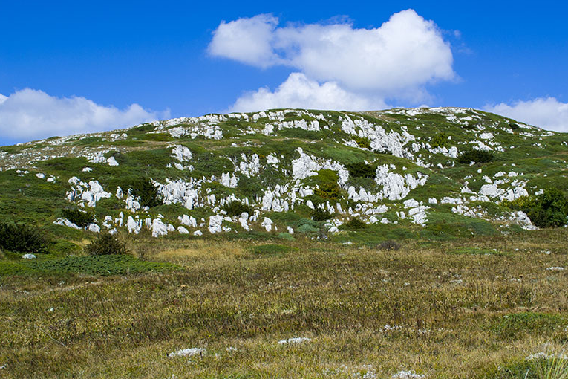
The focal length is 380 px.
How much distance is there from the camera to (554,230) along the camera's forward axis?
38.7 m

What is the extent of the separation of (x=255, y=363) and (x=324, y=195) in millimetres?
39554

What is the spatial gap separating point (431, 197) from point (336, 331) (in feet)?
136

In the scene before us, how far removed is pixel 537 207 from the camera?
42.7m

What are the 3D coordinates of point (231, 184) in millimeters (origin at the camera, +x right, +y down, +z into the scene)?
(-6537, -620, 48182)

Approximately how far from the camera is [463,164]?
6906 cm

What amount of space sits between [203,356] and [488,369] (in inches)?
235

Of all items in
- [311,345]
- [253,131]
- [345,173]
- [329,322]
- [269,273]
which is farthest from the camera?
[253,131]

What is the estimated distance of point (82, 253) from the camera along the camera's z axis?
2687 centimetres

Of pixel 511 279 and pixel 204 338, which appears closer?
pixel 204 338

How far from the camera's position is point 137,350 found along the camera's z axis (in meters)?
9.90

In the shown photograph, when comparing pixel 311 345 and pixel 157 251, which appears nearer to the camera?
pixel 311 345

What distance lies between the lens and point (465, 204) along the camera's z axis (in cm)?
4672

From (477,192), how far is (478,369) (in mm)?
52323

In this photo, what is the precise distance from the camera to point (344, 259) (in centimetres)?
2454

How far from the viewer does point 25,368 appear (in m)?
9.35

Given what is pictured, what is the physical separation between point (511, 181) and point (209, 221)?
41.7 meters

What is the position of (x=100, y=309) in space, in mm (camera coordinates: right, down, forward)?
(-6743, 4415, 14540)

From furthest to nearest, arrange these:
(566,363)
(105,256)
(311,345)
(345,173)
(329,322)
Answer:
(345,173)
(105,256)
(329,322)
(311,345)
(566,363)

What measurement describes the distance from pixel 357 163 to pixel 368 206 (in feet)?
34.6

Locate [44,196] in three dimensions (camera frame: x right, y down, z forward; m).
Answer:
(-22.63, 0.65, 37.38)

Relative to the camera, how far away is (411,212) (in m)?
44.0

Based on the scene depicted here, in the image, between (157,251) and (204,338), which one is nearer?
(204,338)
